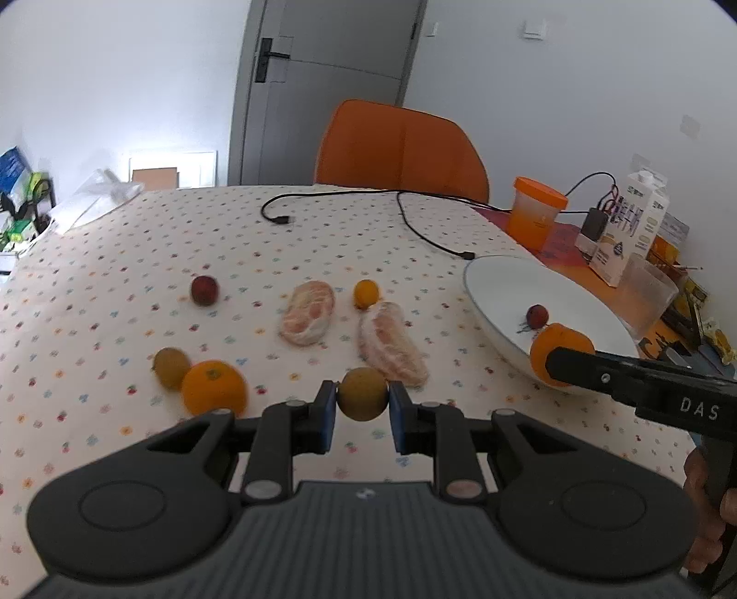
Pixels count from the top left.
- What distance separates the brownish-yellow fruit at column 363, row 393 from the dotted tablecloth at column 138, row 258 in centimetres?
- 29.3cm
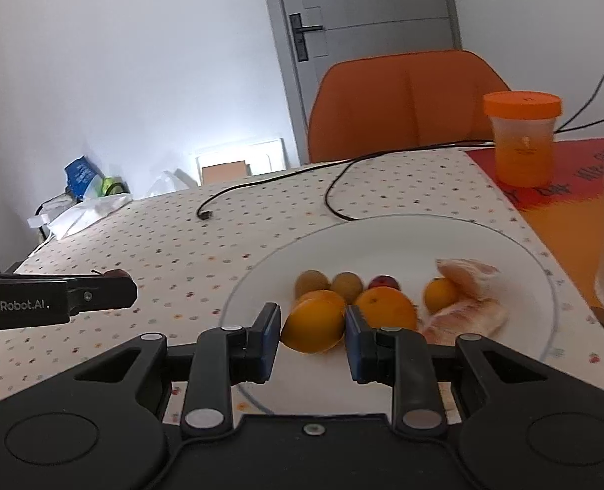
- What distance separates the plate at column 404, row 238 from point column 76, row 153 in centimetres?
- 218.5cm
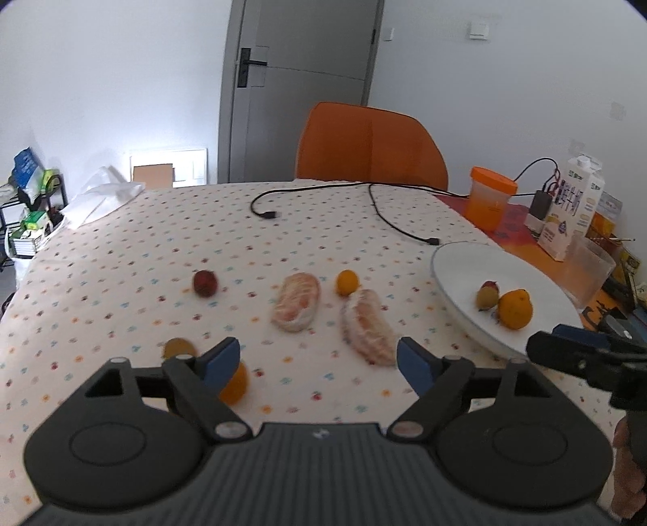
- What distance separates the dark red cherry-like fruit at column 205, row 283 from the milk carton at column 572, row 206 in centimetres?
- 63.4cm
